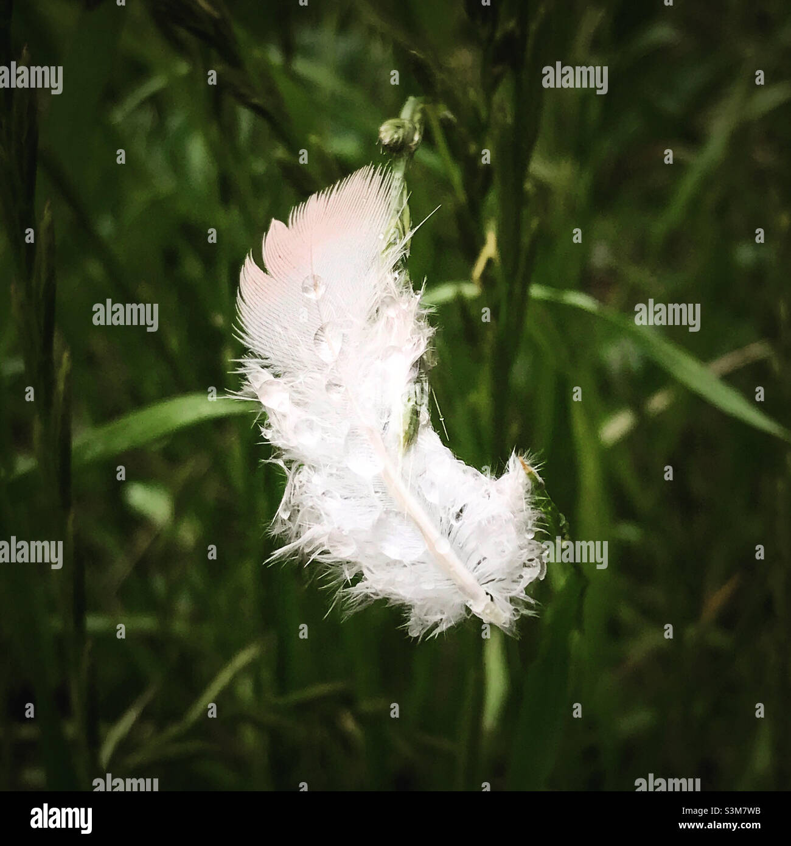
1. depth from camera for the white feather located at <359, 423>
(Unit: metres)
approx. 0.090 m
